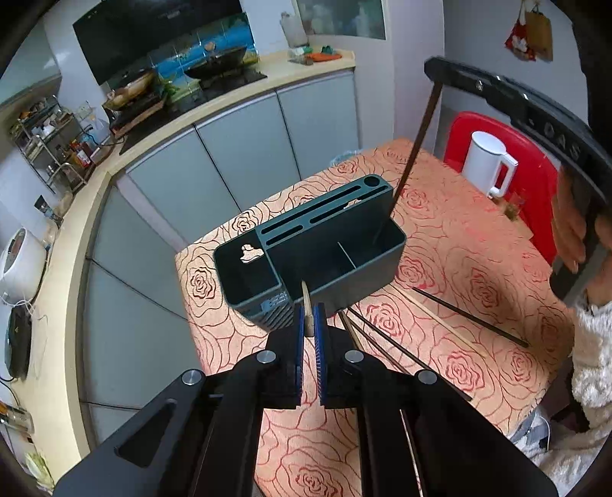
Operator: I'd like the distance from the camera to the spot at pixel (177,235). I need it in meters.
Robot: 1.155
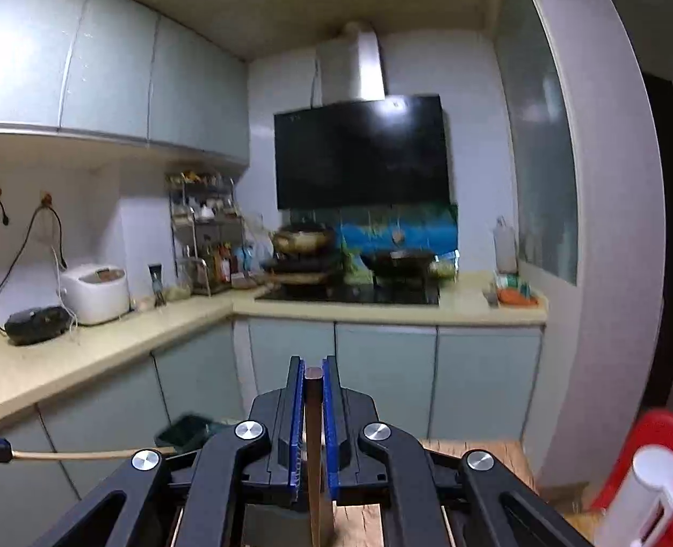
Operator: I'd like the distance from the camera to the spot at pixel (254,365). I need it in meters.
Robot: 1.326
